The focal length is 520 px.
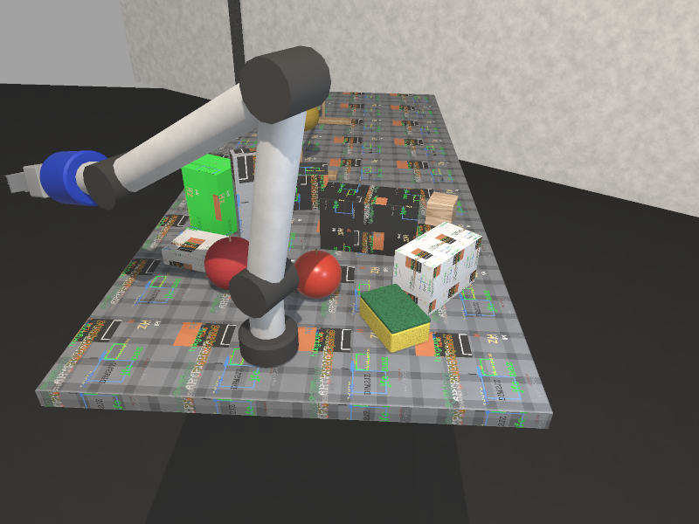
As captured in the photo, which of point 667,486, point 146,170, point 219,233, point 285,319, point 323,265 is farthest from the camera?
point 667,486

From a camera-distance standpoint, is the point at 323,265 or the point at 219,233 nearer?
the point at 323,265

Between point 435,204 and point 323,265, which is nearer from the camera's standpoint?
point 323,265

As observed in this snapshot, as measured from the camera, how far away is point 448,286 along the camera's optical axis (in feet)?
2.489

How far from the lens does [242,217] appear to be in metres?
0.843

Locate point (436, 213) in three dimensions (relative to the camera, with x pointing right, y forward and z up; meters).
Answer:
(0.160, 0.962, 0.089)

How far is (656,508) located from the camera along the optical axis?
58.32 inches

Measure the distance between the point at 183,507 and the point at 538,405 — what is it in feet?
3.947

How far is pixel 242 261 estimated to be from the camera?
0.749 meters

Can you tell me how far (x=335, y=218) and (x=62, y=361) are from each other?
1.449ft

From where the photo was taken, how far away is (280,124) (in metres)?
0.479

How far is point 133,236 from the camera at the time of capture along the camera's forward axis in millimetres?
2725

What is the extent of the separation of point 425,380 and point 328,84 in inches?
14.35

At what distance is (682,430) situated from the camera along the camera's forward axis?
1.717 m

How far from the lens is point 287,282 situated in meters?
0.618

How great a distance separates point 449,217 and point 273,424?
106.1 centimetres

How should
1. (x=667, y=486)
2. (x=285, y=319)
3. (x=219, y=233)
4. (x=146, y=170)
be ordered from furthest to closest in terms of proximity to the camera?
1. (x=667, y=486)
2. (x=219, y=233)
3. (x=285, y=319)
4. (x=146, y=170)

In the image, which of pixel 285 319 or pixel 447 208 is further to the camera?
pixel 447 208

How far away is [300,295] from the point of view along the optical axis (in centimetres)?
78.3

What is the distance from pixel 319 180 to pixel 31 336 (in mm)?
1652

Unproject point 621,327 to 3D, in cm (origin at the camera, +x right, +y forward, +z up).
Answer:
(113.0, 217.0, -27.0)

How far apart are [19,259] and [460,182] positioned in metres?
2.284

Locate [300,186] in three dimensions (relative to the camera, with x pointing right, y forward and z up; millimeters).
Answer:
(-94, 994, 144)
